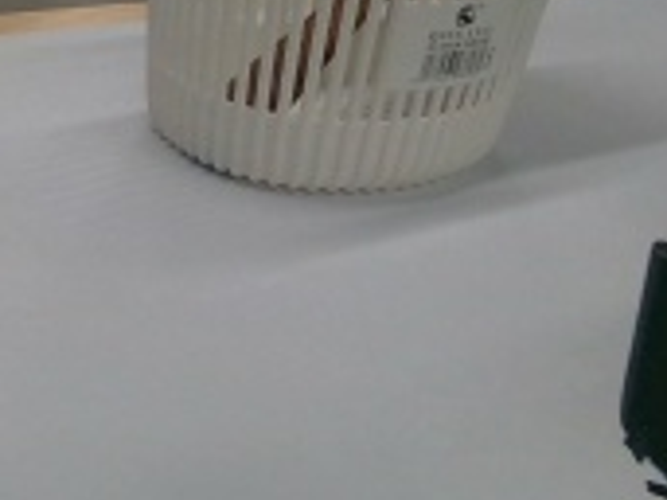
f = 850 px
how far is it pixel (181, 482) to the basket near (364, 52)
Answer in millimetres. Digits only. 156
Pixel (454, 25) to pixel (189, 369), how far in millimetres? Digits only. 148
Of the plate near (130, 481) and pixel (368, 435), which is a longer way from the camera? No plate in this image.
